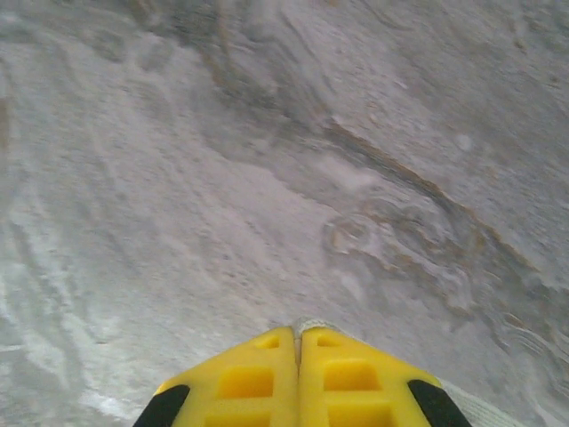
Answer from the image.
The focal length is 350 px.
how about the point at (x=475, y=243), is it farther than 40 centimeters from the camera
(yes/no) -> no
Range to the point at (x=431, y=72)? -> about 22.0 centimeters
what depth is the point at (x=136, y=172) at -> about 18.5 centimeters
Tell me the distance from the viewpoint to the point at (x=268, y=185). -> about 19.6 centimeters
